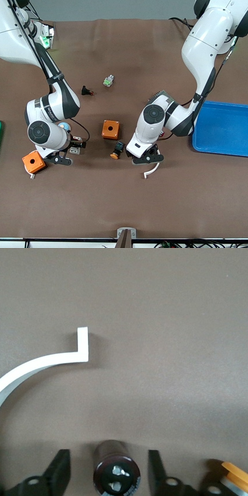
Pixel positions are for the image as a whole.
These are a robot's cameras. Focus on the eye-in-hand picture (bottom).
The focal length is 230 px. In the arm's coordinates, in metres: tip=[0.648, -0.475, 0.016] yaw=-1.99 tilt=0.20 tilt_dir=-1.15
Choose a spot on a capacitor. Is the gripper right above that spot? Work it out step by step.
Capacitor: at (117, 476)
Going straight down, the gripper lands at: (108, 469)
Offset right in the image: about 0.003 m
Offset up in the image: about 0.005 m, ignoring height (the point only appears below the landing spot because of the viewpoint)
Image right, in the arm's axes = (cos(yaw), sin(yaw)) = (cos(-1.99), sin(-1.99)) = (-0.407, -0.913)
Image up, in the arm's axes = (-sin(yaw), cos(yaw)) = (0.913, -0.407)
Move = offset right * image right + offset up * image up = 0.003 * (-0.407, -0.913) + 0.005 * (0.913, -0.407) = (0.003, -0.005) m
Goal = tip + move = (0.648, -0.475) + (0.003, -0.005) = (0.651, -0.480) m
Distance to move = sqrt(0.003^2 + (-0.005)^2) = 0.006 m
Lined up (within 0.02 m)? 0.006 < 0.02, so yes
